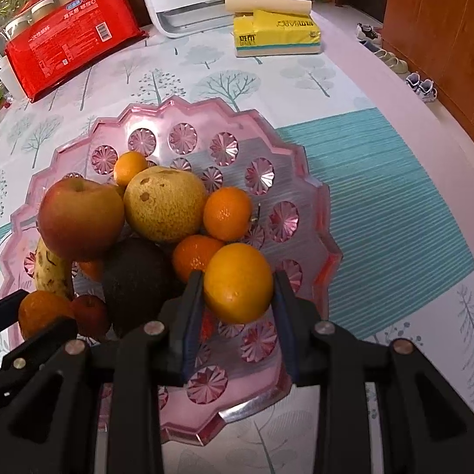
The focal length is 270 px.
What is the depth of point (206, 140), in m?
0.230
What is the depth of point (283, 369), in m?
0.118
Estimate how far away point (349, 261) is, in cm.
20.7
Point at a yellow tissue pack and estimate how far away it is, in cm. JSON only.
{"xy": [264, 33], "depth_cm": 33.4}
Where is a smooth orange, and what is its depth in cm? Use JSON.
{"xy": [228, 206], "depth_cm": 18.3}
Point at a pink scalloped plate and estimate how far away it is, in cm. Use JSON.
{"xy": [226, 147], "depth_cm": 22.2}
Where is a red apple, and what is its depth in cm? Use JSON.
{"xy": [81, 220], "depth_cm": 15.0}
